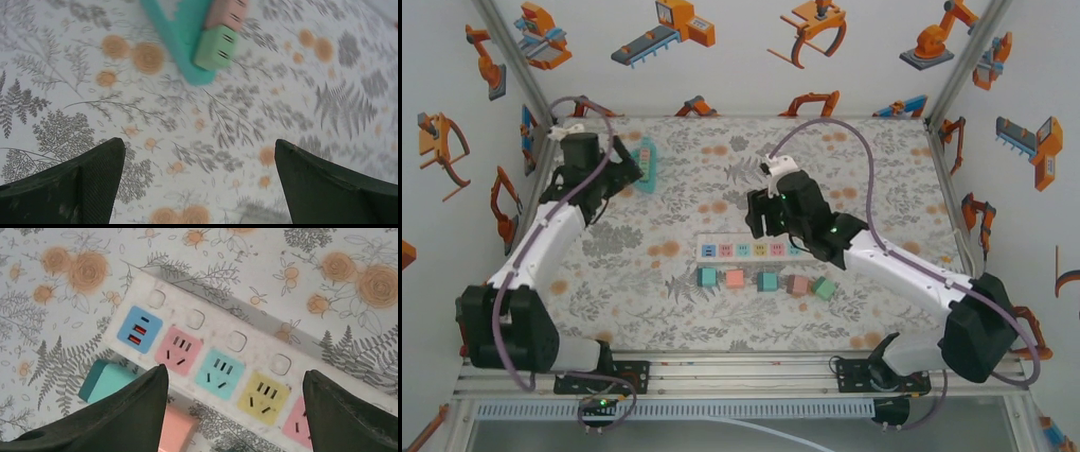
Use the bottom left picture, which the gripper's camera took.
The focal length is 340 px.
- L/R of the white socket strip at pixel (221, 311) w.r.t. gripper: Left.
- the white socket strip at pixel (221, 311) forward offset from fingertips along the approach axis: 12.2cm.
